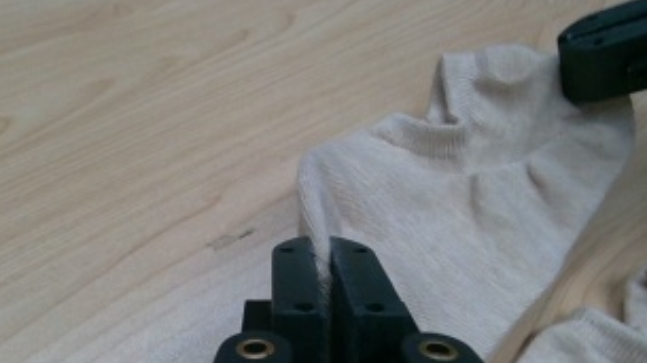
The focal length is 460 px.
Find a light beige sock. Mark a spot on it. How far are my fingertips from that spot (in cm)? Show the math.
Where the fingertips would meet: at (313, 281), depth ≈ 11.4 cm
Light beige sock: at (465, 189), depth ≈ 16.9 cm
Ahead = object depth − fingertip depth = 16.9 − 11.4 = 5.5 cm
Right of the fingertips ≈ 6.1 cm
Down from the fingertips ≈ -3.0 cm
Distance = √(ahead² + right² + down²) = √(5.5² + 6.1² + (-3.0)²) = 8.7 cm
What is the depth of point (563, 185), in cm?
16.6
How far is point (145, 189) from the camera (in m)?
0.18
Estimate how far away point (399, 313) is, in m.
0.08
